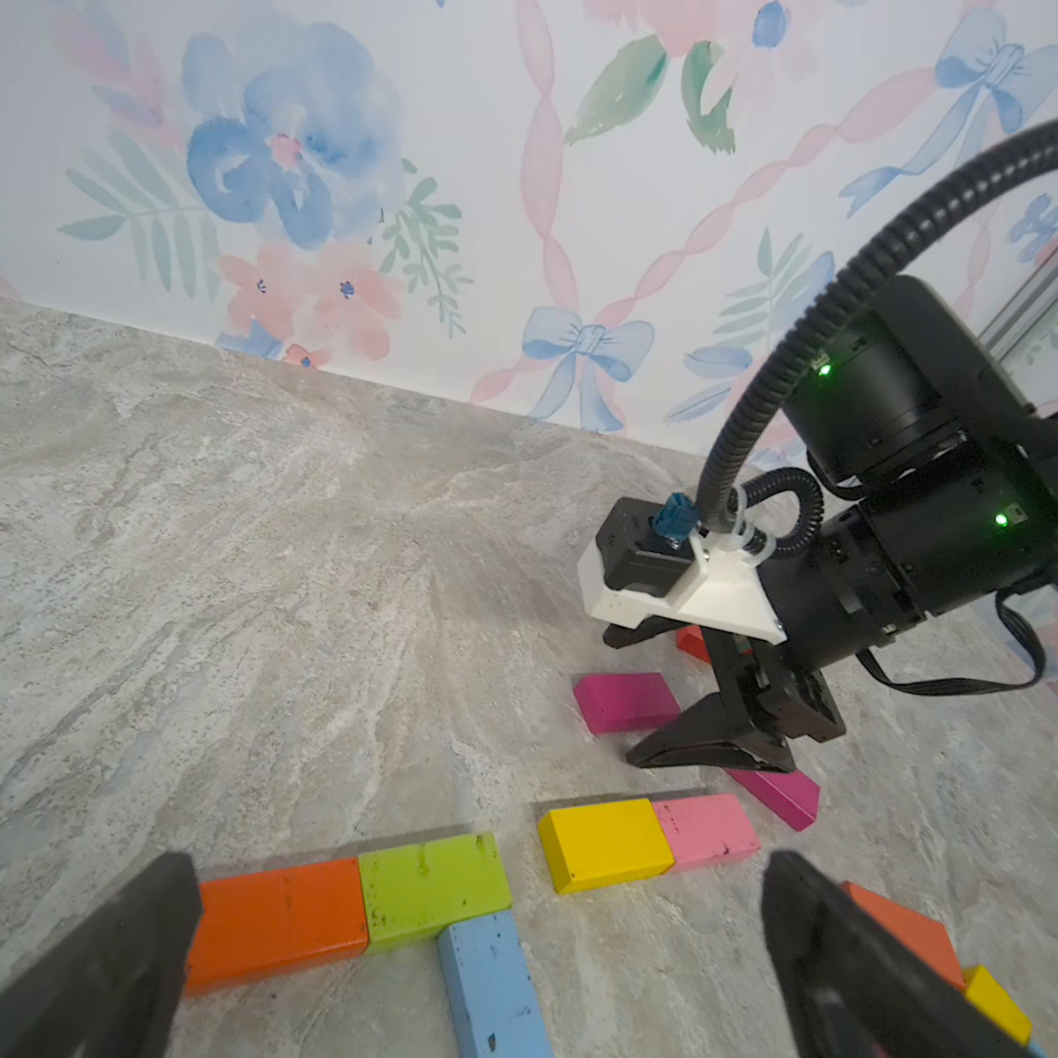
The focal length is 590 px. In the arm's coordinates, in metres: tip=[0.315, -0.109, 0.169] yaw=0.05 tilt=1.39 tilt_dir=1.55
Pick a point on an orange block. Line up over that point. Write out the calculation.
Orange block: at (276, 919)
Spot straight below the gripper: below the image
Offset right in the image ≈ -0.023 m
Offset up in the image ≈ 0.040 m
Image right, in the arm's axes = (cos(yaw), sin(yaw)) = (cos(0.05), sin(0.05)) = (0.999, 0.050)
Image up, in the arm's axes = (-sin(yaw), cos(yaw)) = (-0.050, 0.999)
Move = offset right * image right + offset up * image up = -0.023 * (0.999, 0.050) + 0.040 * (-0.050, 0.999) = (-0.025, 0.039) m
Goal = tip + move = (0.315, -0.109) + (-0.025, 0.039) = (0.290, -0.070) m
Distance to move = sqrt((-0.025)^2 + 0.039^2) = 0.046 m
Lined up before the move (within 0.02 m)? 0.046 >= 0.02, so no
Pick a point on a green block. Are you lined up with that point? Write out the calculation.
Green block: at (435, 883)
Spot straight below the gripper: below the image
Offset right in the image ≈ 0.032 m
Offset up in the image ≈ 0.059 m
Image right, in the arm's axes = (cos(yaw), sin(yaw)) = (cos(0.05), sin(0.05)) = (0.999, 0.050)
Image up, in the arm's axes = (-sin(yaw), cos(yaw)) = (-0.050, 0.999)
Move = offset right * image right + offset up * image up = 0.032 * (0.999, 0.050) + 0.059 * (-0.050, 0.999) = (0.029, 0.061) m
Goal = tip + move = (0.315, -0.109) + (0.029, 0.061) = (0.344, -0.048) m
Distance to move = sqrt(0.029^2 + 0.061^2) = 0.068 m
Lined up (within 0.02 m)? 0.068 >= 0.02, so no
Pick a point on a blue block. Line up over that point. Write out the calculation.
Blue block: at (492, 985)
Spot straight below the gripper: below the image
Offset right in the image ≈ 0.056 m
Offset up in the image ≈ 0.031 m
Image right, in the arm's axes = (cos(yaw), sin(yaw)) = (cos(0.05), sin(0.05)) = (0.999, 0.050)
Image up, in the arm's axes = (-sin(yaw), cos(yaw)) = (-0.050, 0.999)
Move = offset right * image right + offset up * image up = 0.056 * (0.999, 0.050) + 0.031 * (-0.050, 0.999) = (0.054, 0.034) m
Goal = tip + move = (0.315, -0.109) + (0.054, 0.034) = (0.369, -0.075) m
Distance to move = sqrt(0.054^2 + 0.034^2) = 0.064 m
Lined up before the move (within 0.02 m)? 0.064 >= 0.02, so no
